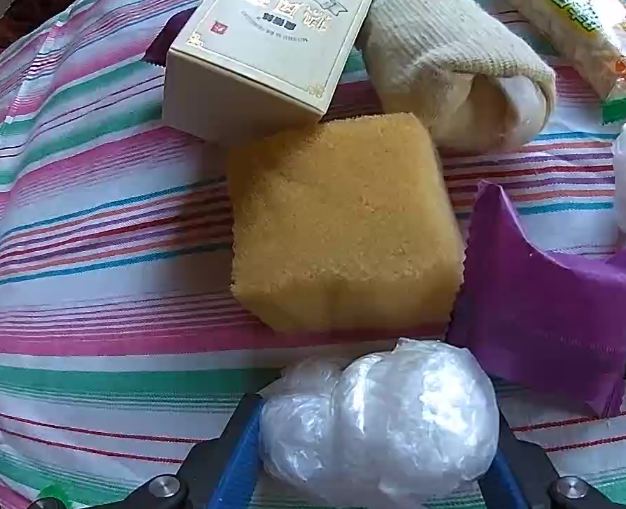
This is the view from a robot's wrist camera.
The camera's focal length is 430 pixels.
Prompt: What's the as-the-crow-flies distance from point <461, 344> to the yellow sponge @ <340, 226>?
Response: 45mm

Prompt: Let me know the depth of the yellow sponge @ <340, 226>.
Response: 113mm

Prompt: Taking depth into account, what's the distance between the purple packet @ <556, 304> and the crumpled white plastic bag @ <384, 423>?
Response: 49mm

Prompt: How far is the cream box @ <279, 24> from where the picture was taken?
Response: 125mm

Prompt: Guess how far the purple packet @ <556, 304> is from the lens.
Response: 89mm

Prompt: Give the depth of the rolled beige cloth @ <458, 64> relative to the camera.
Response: 115mm

